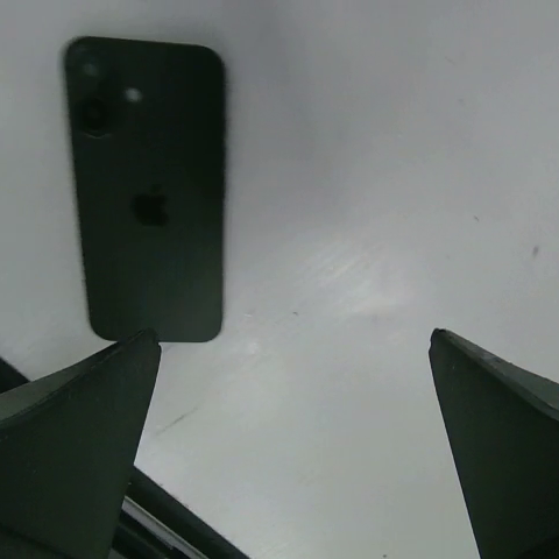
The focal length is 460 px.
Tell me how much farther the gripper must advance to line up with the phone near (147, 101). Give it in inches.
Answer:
approx. 4.4in
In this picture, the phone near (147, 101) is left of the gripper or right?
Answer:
left
